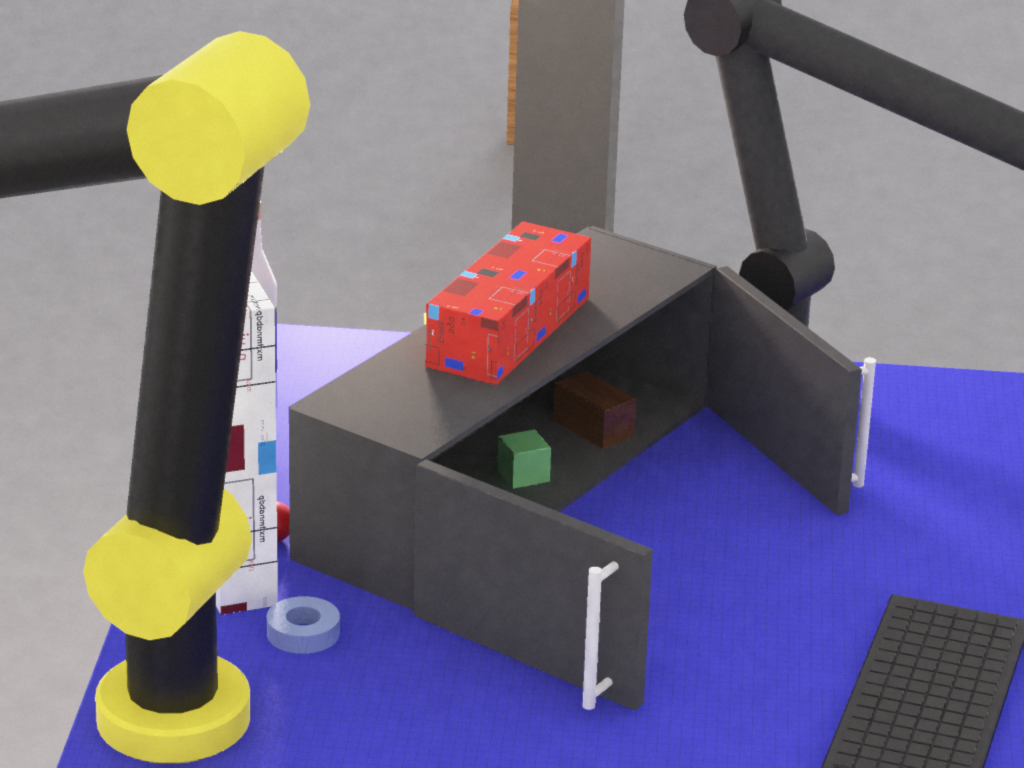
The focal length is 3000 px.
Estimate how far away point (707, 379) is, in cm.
312.2
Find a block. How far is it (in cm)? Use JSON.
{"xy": [594, 409], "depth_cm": 303.2}
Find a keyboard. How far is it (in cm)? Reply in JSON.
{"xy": [928, 688], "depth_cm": 266.3}
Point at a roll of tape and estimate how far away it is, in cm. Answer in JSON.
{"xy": [306, 635], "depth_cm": 270.1}
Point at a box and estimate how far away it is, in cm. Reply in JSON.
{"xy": [507, 303], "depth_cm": 282.4}
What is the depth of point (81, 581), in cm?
442.9
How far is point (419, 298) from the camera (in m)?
5.28
